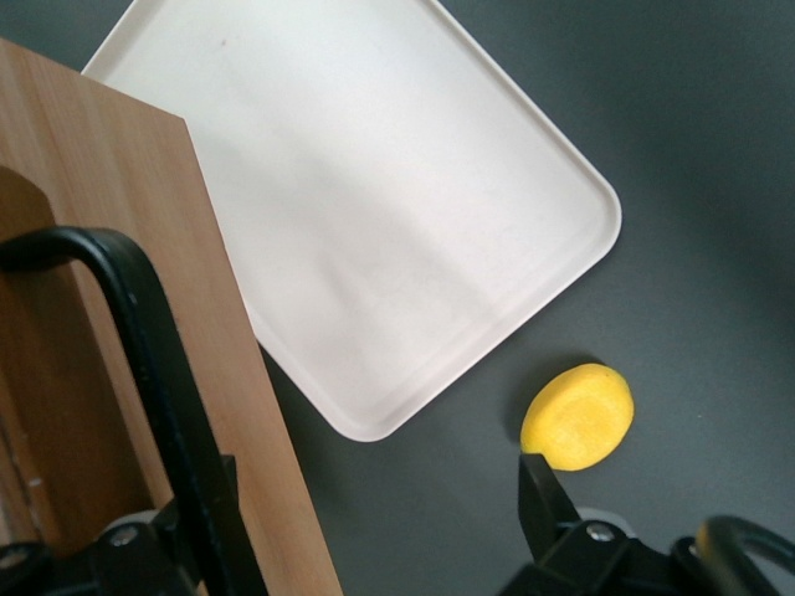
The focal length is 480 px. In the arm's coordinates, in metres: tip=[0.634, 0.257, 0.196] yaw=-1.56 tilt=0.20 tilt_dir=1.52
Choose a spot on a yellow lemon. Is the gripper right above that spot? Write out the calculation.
Yellow lemon: at (578, 419)
Going straight down, the gripper lands at: (446, 336)
Offset right in the image ~ 0.090 m
Offset up in the image ~ -0.046 m
Image right, in the arm's axes = (cos(yaw), sin(yaw)) = (cos(-1.56), sin(-1.56)) = (0.011, -1.000)
Image up, in the arm's axes = (-sin(yaw), cos(yaw)) = (1.000, 0.011)
Move = offset right * image right + offset up * image up = 0.090 * (0.011, -1.000) + (-0.046) * (1.000, 0.011) = (-0.045, -0.091) m
New position = tip + move = (0.634, 0.257) + (-0.045, -0.091) = (0.589, 0.166) m
Length of the move = sqrt((-0.045)**2 + (-0.091)**2) = 0.102 m
Lined up (within 0.02 m)? 0.102 >= 0.02, so no
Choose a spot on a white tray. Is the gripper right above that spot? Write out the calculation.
White tray: at (404, 207)
Going straight down, the gripper lands at: (446, 336)
Offset right in the image ~ -0.031 m
Offset up in the image ~ 0.096 m
Image right, in the arm's axes = (cos(yaw), sin(yaw)) = (cos(-1.56), sin(-1.56)) = (0.011, -1.000)
Image up, in the arm's axes = (-sin(yaw), cos(yaw)) = (1.000, 0.011)
Move = offset right * image right + offset up * image up = -0.031 * (0.011, -1.000) + 0.096 * (1.000, 0.011) = (0.096, 0.032) m
New position = tip + move = (0.634, 0.257) + (0.096, 0.032) = (0.730, 0.289) m
Length of the move = sqrt(0.096**2 + 0.032**2) = 0.101 m
Lined up (within 0.02 m)? 0.101 >= 0.02, so no
